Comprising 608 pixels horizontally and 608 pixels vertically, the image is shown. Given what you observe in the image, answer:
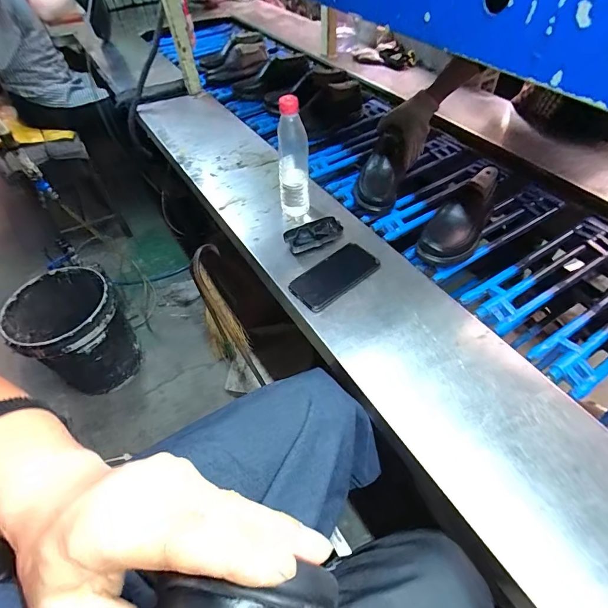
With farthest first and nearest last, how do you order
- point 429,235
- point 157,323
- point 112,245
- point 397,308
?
point 112,245, point 157,323, point 429,235, point 397,308

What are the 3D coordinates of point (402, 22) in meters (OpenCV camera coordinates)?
(0.121, -0.347, 0.448)

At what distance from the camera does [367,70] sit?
4.386ft

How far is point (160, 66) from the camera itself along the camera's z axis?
1.343 m

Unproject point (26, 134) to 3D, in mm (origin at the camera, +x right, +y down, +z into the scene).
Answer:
(-1155, -708, 1516)

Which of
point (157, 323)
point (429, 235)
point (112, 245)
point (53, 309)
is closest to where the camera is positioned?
point (429, 235)

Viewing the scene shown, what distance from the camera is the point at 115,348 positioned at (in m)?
1.196

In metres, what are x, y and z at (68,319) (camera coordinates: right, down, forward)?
(-0.809, 0.052, 1.248)

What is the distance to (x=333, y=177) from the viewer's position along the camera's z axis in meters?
1.000

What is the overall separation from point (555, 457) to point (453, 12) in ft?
1.756

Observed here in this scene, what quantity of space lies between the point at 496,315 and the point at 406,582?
0.450m

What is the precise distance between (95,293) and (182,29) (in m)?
0.874

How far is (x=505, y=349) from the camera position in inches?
21.99

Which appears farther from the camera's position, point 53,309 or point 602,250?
point 53,309

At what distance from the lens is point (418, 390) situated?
1.718 feet

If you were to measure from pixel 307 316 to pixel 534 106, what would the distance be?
957 millimetres

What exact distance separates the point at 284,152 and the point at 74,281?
3.129 ft

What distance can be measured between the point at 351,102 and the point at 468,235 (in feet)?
2.139

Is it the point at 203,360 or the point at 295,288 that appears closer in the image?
the point at 295,288

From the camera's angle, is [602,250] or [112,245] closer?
[602,250]

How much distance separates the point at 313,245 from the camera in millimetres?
701

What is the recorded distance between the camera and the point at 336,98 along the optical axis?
1.091m

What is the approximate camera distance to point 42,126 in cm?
153.1
